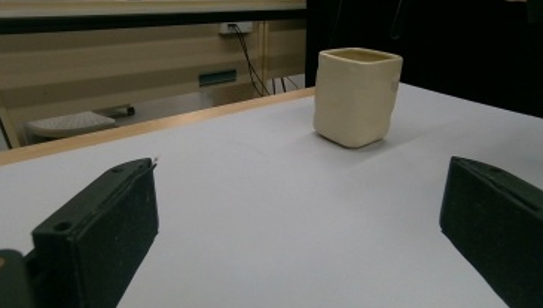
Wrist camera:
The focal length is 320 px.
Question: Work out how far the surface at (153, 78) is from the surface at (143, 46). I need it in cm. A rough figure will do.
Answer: 14 centimeters

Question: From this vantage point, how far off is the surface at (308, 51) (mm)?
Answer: 1573 millimeters

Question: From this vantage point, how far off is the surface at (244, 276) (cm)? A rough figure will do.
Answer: 23 centimeters

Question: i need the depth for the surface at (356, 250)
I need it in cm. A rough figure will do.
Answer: 25 centimeters

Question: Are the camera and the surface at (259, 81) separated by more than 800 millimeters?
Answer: Yes

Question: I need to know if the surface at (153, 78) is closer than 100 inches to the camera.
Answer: Yes

